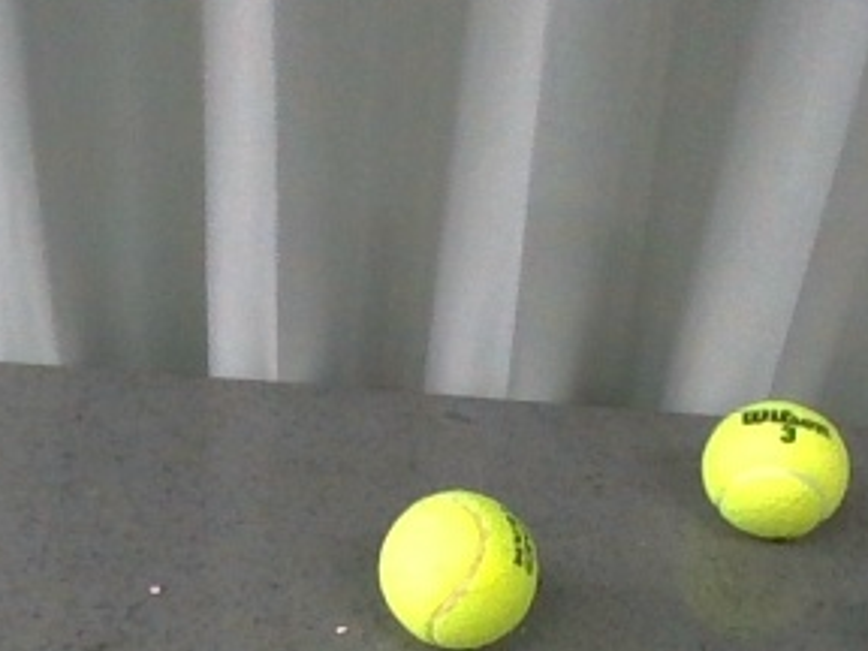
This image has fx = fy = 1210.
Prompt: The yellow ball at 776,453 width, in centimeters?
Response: 6.8

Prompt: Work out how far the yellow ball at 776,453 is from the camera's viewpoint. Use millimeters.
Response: 581

